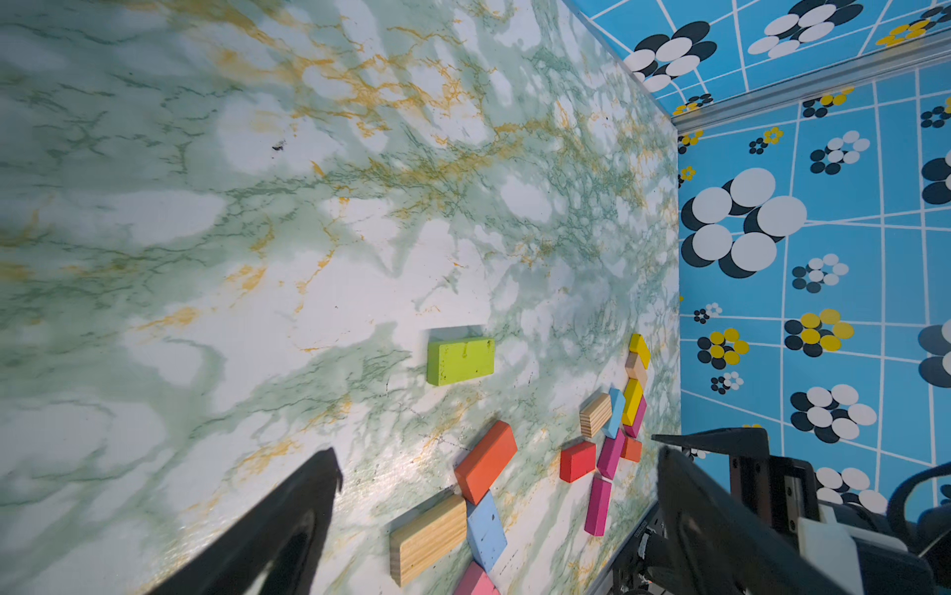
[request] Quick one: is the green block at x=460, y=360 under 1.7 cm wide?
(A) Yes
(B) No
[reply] (B) No
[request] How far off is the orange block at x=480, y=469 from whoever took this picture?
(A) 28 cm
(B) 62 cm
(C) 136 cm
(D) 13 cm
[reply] (A) 28 cm
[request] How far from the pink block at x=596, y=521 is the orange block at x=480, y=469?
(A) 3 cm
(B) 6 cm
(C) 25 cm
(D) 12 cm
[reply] (C) 25 cm
